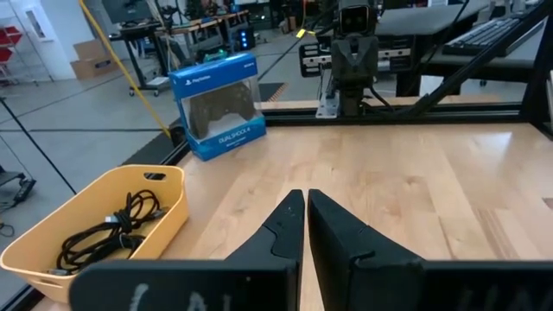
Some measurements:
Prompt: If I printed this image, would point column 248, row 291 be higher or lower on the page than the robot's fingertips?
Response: Lower

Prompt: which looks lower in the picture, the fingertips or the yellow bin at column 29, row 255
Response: The yellow bin at column 29, row 255

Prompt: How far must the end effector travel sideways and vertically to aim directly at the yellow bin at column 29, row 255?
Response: Left by 0.311 m, down by 0.169 m

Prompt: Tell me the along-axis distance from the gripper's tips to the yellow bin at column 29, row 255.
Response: 0.176 m

